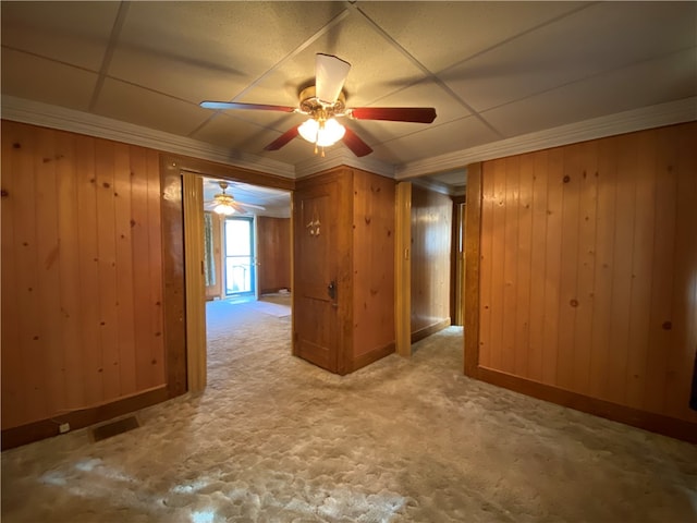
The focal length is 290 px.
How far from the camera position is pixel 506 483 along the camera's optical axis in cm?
163

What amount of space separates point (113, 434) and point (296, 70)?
2.64 metres

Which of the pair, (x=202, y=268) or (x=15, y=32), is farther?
(x=202, y=268)

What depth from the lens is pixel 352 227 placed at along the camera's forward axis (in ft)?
9.72

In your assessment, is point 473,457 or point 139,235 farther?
point 139,235

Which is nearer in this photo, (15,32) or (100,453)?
(15,32)

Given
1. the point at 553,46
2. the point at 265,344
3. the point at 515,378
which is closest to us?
the point at 553,46

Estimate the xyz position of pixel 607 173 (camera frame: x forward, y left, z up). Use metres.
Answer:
(2.20, -1.94, 0.66)

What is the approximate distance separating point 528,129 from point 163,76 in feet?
8.44

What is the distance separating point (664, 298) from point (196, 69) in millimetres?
3257

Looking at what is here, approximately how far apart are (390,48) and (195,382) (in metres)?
2.92

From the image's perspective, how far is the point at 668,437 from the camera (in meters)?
2.00

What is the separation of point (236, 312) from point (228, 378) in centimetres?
332

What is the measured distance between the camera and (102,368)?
2209mm

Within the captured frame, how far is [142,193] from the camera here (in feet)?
7.68

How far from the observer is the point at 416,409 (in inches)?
93.6

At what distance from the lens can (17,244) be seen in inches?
74.1

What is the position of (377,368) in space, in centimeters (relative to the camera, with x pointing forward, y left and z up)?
(316, -31, -115)

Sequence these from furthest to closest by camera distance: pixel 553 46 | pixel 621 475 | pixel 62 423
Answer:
pixel 62 423, pixel 621 475, pixel 553 46

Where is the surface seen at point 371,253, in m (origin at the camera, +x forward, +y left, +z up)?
(3.23, -0.26, 0.09)

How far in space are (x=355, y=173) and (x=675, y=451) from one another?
311cm

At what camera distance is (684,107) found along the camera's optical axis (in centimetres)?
188

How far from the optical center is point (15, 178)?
186cm
